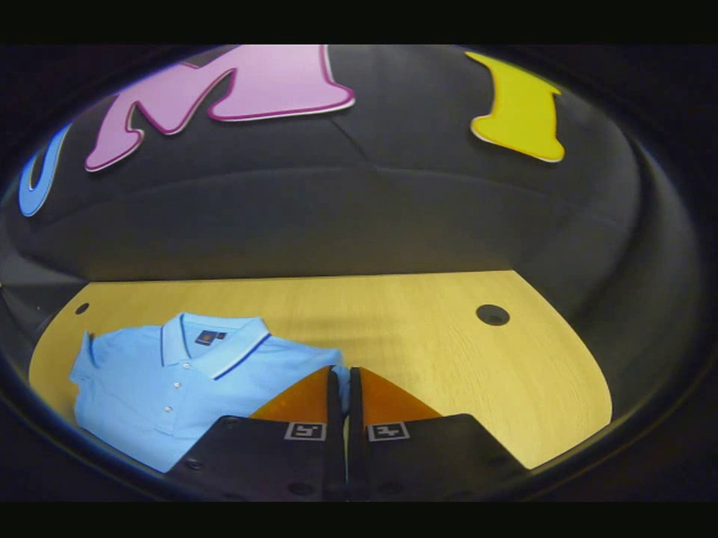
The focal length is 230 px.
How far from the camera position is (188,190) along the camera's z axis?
21.6 cm

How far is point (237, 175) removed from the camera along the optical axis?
0.734 ft

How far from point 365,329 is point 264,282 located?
0.206 meters

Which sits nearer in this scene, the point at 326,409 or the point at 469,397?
the point at 326,409

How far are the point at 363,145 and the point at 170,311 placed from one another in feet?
1.381

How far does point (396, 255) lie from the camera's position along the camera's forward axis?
36.4cm

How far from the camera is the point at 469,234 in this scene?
0.346 m

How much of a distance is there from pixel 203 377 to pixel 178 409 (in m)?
0.065

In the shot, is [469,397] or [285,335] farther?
[285,335]

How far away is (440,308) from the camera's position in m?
0.325

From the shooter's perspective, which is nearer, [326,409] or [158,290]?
[326,409]

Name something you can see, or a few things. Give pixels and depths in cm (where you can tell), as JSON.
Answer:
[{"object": "sleeve", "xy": [343, 385]}, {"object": "collar", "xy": [208, 338], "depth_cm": 24.7}]

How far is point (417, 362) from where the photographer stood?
0.236m

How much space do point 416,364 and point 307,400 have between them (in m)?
0.182

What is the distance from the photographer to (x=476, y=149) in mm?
224

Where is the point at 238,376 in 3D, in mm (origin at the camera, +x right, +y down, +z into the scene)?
(-133, 134, 198)

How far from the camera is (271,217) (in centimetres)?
27.9

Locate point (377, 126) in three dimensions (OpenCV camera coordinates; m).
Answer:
(0.025, -0.186, 0.204)
